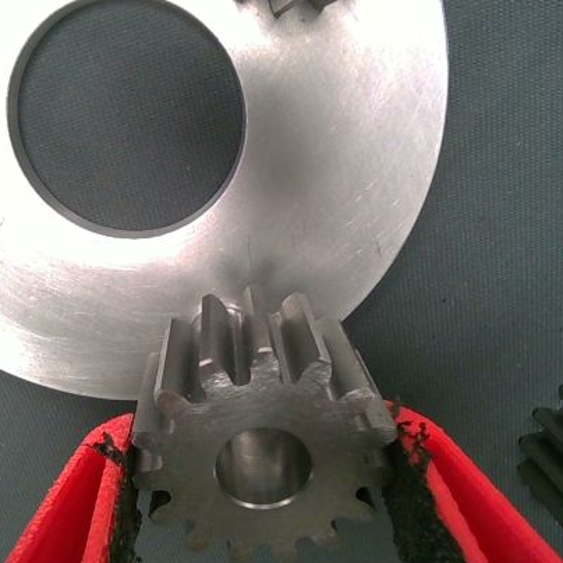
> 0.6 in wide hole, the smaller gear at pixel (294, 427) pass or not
No.
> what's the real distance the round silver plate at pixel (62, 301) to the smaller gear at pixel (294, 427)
3 in.
